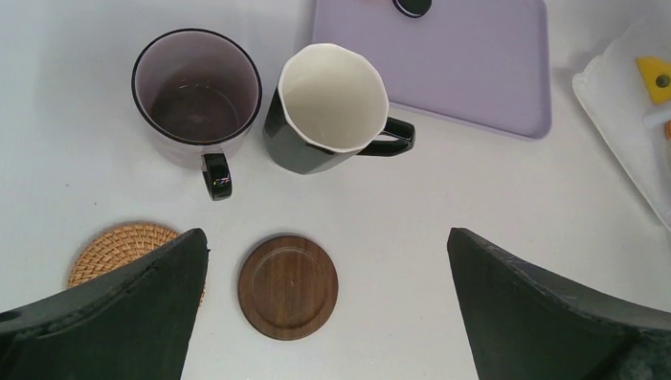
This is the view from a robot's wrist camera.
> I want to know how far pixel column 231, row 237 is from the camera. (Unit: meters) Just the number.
0.359
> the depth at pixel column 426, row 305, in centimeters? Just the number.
40.8
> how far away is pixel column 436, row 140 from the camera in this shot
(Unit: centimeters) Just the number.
45.1
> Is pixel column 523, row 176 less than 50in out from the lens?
Yes.
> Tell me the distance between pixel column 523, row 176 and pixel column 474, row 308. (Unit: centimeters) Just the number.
40.2
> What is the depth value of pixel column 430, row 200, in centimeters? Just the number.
43.3
